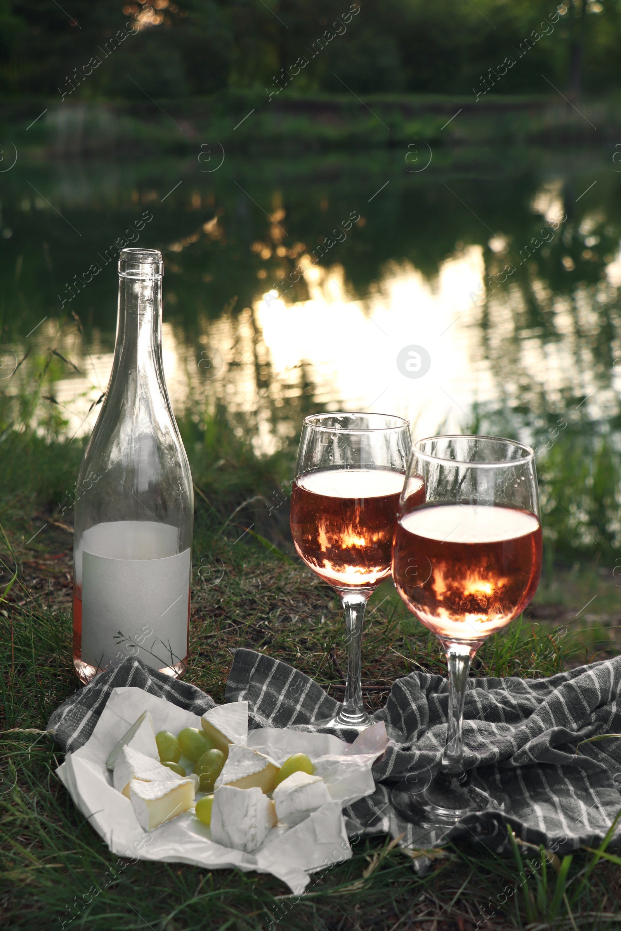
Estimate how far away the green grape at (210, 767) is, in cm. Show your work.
Opposite edges: (217, 748), (199, 791)
Actual size ~ 2.5 cm
Size in the image = sqrt((217 - 199)**2 + (791 - 748)**2) = 47 px
Focal length ~ 2330 px
Depth = focal length * actual size / size in the image = 2330 * 2.5 / 47 = 123.9 cm
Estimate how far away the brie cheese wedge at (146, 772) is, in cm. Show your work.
Opposite edges: (121, 750), (179, 779)
Actual size ~ 3.5 cm
Size in the image = sqrt((179 - 121)**2 + (779 - 750)**2) = 65 px
Depth = focal length * actual size / size in the image = 2330 * 3.5 / 65 = 125.5 cm
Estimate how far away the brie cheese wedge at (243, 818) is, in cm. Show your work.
Opposite edges: (250, 787), (250, 852)
Actual size ~ 3.4 cm
Size in the image = 852 - 787 = 65 px
Depth = focal length * actual size / size in the image = 2330 * 3.4 / 65 = 121.9 cm
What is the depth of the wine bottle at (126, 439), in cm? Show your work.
Opposite edges: (134, 248), (131, 654)
Actual size ~ 25.0 cm
Size in the image = sqrt((134 - 131)**2 + (654 - 248)**2) = 406 px
Depth = focal length * actual size / size in the image = 2330 * 25.0 / 406 = 143.5 cm
